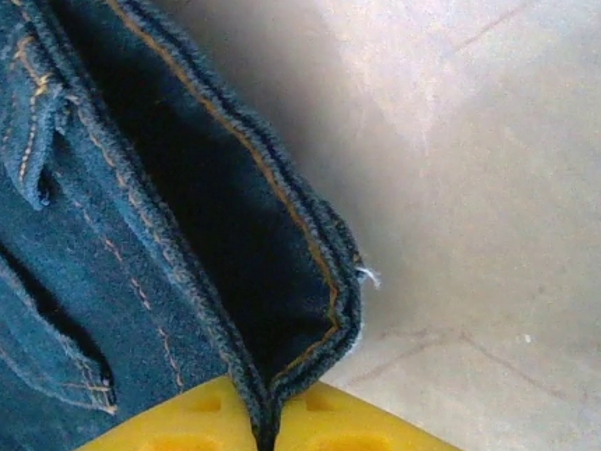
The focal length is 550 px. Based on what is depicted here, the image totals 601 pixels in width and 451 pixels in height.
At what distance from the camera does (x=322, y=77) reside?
0.271ft

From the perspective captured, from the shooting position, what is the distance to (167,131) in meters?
0.095

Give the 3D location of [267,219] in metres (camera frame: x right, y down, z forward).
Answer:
(-0.006, -0.001, 0.092)

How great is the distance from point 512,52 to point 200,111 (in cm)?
4.7

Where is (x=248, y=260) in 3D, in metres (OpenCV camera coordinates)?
(-0.010, 0.006, 0.099)

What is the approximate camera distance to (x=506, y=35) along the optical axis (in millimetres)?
65

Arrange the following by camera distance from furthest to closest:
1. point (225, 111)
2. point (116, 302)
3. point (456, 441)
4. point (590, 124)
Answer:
1. point (116, 302)
2. point (456, 441)
3. point (225, 111)
4. point (590, 124)

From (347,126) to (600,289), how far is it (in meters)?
0.041

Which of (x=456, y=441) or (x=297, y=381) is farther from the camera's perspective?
(x=456, y=441)

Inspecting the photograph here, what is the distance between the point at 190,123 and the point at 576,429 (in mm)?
78

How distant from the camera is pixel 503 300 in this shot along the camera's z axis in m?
0.084

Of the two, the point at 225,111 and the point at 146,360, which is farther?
the point at 146,360

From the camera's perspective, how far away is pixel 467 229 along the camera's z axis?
0.082 m

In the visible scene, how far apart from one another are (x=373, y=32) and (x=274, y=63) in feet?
0.061

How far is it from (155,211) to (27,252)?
0.087 meters

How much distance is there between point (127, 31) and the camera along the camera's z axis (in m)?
0.087

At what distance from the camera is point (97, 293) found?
0.142 metres

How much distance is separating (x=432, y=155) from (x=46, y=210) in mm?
100

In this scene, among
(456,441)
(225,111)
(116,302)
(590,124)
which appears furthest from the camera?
(116,302)

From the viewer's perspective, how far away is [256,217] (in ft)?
0.307

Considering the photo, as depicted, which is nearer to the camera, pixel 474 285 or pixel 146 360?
pixel 474 285

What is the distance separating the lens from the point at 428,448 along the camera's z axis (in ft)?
0.226

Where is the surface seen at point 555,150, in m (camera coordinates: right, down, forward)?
(0.031, -0.009, 0.069)
